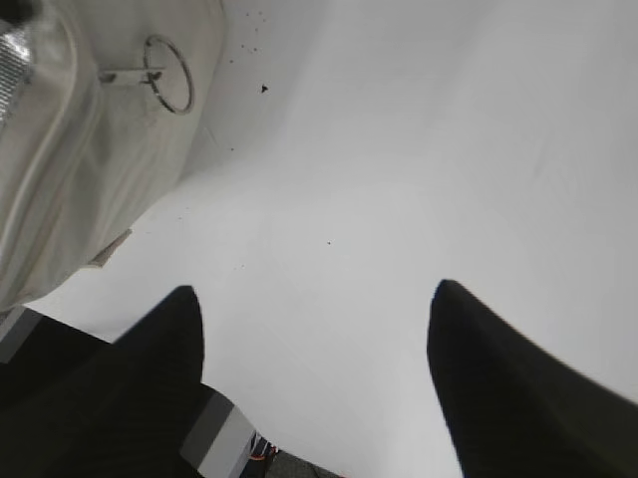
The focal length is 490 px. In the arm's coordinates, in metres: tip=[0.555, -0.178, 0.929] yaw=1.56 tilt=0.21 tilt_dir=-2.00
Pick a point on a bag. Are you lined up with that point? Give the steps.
Bag: at (110, 149)
Going straight down, the gripper lands at: (363, 175)
Offset right in the image ≈ -0.081 m
Offset up in the image ≈ 0.030 m
Image right, in the arm's axes = (cos(yaw), sin(yaw)) = (cos(1.56), sin(1.56)) = (0.011, 1.000)
Image up, in the arm's axes = (-sin(yaw), cos(yaw)) = (-1.000, 0.011)
Move = offset right · image right + offset up · image up = -0.081 · (0.011, 1.000) + 0.030 · (-1.000, 0.011) = (-0.031, -0.081) m
Goal = tip + move = (0.555, -0.178) + (-0.031, -0.081) = (0.524, -0.259) m
Distance to move = √((-0.031)² + (-0.081)²) = 0.087 m
Lined up (within 0.02 m)? 0.087 ≥ 0.02, so no
